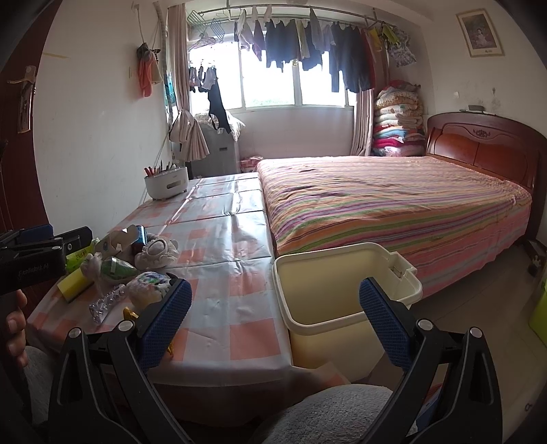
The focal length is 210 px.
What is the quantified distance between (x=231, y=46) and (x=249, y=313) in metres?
3.137

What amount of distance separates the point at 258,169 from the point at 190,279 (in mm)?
1316

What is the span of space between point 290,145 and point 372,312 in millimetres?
2975

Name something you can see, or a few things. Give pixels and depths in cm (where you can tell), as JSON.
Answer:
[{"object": "cream bin", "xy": [345, 290], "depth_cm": 39.8}, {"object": "yellow sponge", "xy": [74, 285]}]

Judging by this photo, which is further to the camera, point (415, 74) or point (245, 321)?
point (415, 74)

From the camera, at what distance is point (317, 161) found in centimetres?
143.3

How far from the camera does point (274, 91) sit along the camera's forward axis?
253.0cm

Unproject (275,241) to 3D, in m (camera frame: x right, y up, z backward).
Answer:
(0.001, -0.046, -0.554)

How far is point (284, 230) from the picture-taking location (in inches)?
21.03

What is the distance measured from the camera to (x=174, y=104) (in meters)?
1.575

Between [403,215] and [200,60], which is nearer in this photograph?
[403,215]

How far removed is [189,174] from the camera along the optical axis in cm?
222.6

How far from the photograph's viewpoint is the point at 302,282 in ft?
1.253

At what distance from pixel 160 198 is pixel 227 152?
1559 millimetres

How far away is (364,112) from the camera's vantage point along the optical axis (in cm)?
251.0

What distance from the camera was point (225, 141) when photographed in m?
2.160

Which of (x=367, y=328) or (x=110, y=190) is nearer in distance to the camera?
(x=367, y=328)

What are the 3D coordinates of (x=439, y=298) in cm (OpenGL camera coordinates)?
(75.8, -34.4, -70.0)
